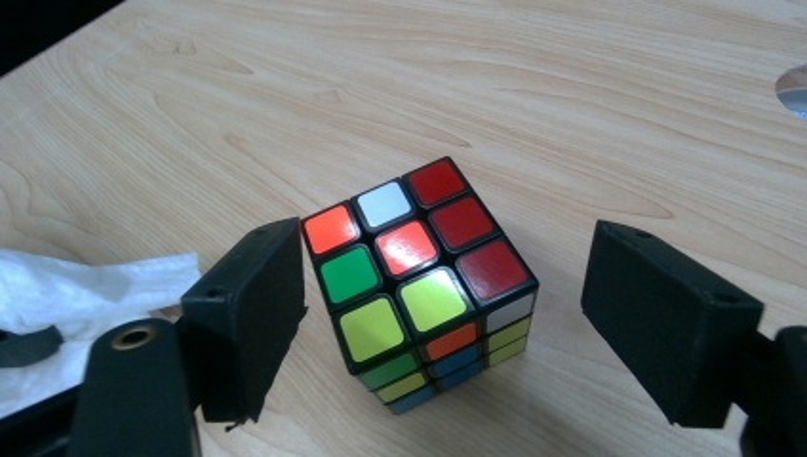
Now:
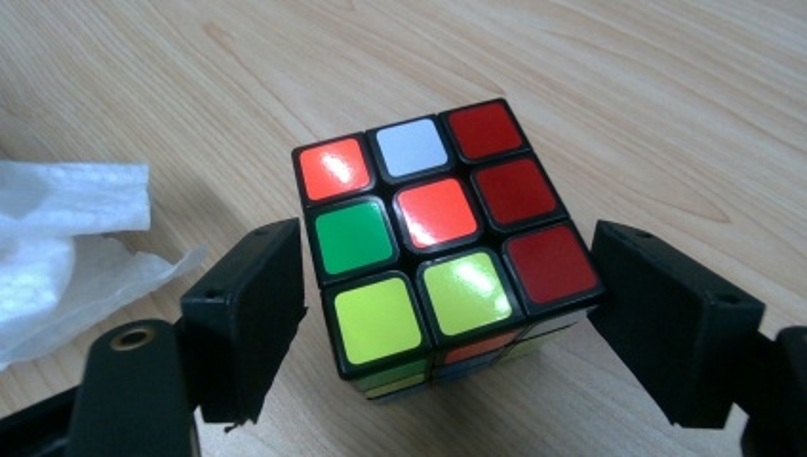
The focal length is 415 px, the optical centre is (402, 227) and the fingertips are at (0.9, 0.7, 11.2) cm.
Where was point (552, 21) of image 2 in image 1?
[502, 80]
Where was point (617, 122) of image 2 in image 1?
[567, 152]
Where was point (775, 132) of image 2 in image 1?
[702, 135]
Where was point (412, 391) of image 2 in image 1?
[421, 396]
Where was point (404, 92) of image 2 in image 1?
[388, 160]
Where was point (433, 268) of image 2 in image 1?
[407, 287]
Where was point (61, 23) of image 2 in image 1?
[117, 156]
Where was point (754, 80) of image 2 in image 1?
[678, 96]
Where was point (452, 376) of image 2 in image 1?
[452, 378]
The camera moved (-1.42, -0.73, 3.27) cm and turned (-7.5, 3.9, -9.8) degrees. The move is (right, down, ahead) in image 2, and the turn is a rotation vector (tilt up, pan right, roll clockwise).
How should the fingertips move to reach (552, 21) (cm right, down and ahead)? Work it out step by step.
Match in image 1: (502, 80)
Lens distortion: small
Without the rotation = (502, 80) rotated by (7.5, -3.9, 9.8) degrees = (506, 37)
Shift in x = 506 − 552 = -46 px
Pixels from centre = 506 − 402 = 104 px
Depth = (focal length × move right − pixels from centre × move ahead) / shift = (415 × (-1.42) − 104 × 3.27) / (-46) = (-589.3 − 340.08) / (-46) = -929.38 / (-46) = 20.2 cm
Right of the camera = (x − centre x) × depth / focal length = (552 − 402) × 20.2 / 415 = 7.3 cm
Down from the camera = (y − centre y) × depth / focal length = (21 − 227) × 20.2 / 415 = -10.0 cm
From the fingertips = (right, down, depth) − fingertips = (7.3, -10.0, 20.2) − (0.9, 0.7, 11.2) = (6.4, -10.7, 9.0) cm
If I closed now, would that point be between the fingertips? no
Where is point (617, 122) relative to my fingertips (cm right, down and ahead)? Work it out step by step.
Match in image 1: (567, 152)
Lens distortion: small
Without the rotation = (567, 152) rotated by (7.5, -3.9, 9.8) degrees = (554, 125)
Shift in x = 554 − 617 = -63 px
Pixels from centre = 554 − 402 = 152 px
Depth = (focal length × move right − pixels from centre × move ahead) / shift = (415 × (-1.42) − 152 × 3.27) / (-63) = (-589.3 − 497.04) / (-63) = -1086.34 / (-63) = 17.2 cm
Right of the camera = (x − centre x) × depth / focal length = (617 − 402) × 17.2 / 415 = 8.9 cm
Down from the camera = (y − centre y) × depth / focal length = (122 − 227) × 17.2 / 415 = -4.4 cm
From the fingertips = (right, down, depth) − fingertips = (8.9, -4.4, 17.2) − (0.9, 0.7, 11.2) = (8.0, -5.1, 6.0) cm
If I closed now, would that point be between the fingertips? no
